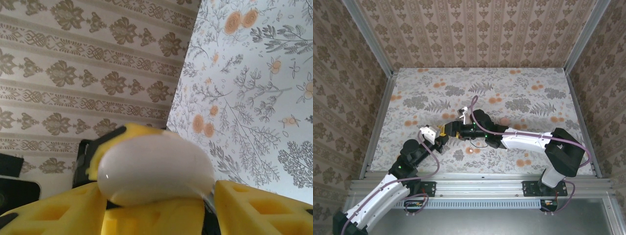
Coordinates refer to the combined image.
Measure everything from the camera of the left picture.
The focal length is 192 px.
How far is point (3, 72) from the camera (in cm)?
45.0
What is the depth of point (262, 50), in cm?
28.0
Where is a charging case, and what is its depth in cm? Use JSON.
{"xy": [156, 169], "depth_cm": 6.5}
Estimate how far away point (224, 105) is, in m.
0.340
